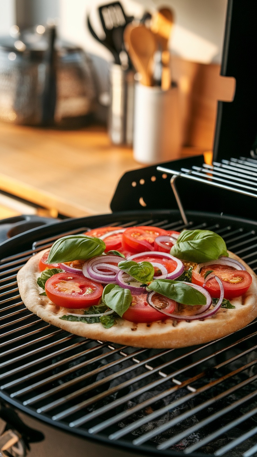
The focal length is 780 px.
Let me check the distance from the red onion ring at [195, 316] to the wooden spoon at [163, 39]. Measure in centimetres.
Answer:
70.7 cm
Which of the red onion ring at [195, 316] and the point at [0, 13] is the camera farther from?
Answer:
the point at [0, 13]
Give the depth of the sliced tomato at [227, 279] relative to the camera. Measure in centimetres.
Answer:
94.4 cm
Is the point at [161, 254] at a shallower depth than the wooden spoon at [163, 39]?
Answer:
yes
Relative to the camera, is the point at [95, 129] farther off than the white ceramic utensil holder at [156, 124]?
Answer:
yes
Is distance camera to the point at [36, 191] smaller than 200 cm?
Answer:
yes
